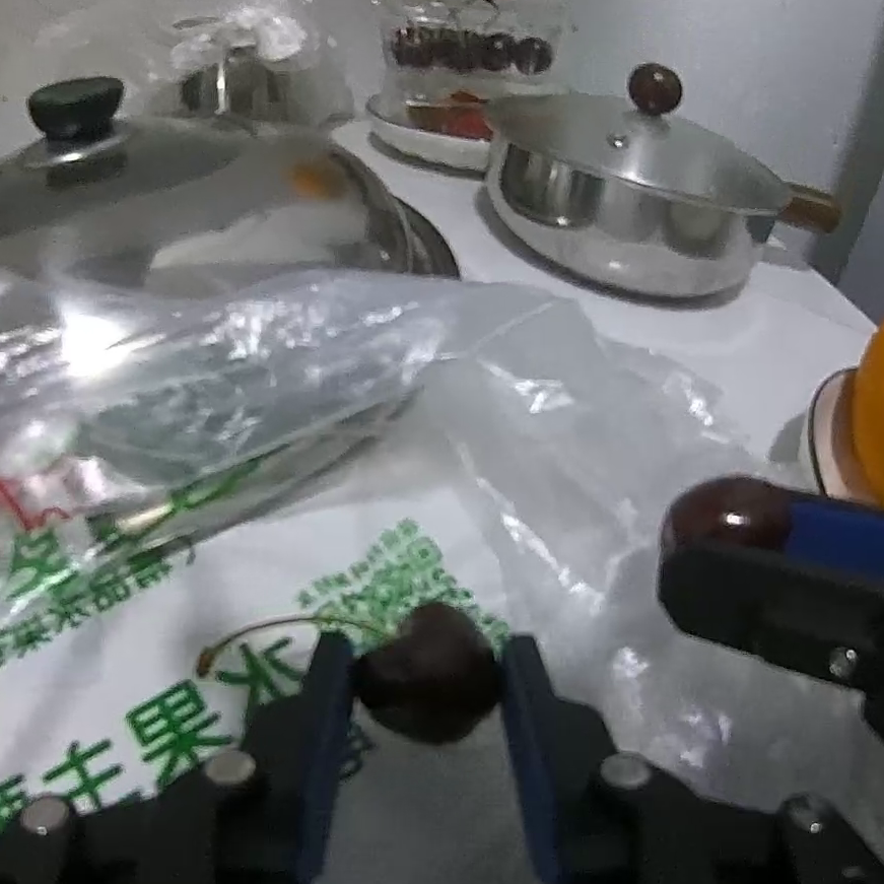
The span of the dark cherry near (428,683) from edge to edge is 1.0 inches.
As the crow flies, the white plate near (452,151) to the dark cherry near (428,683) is 14.0 inches.
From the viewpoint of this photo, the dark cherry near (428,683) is 4.3 inches away.
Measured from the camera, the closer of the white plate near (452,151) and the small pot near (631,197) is the small pot.
